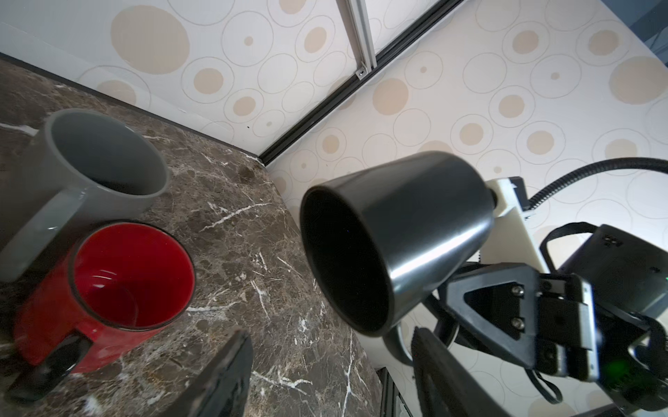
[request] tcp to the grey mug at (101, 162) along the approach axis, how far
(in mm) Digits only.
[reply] 150
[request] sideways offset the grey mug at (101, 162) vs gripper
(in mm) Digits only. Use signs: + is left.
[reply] 208
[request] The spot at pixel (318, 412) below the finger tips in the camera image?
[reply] yes
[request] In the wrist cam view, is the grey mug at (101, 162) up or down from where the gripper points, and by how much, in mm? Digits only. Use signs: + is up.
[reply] 28
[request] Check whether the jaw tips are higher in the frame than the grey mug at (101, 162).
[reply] no
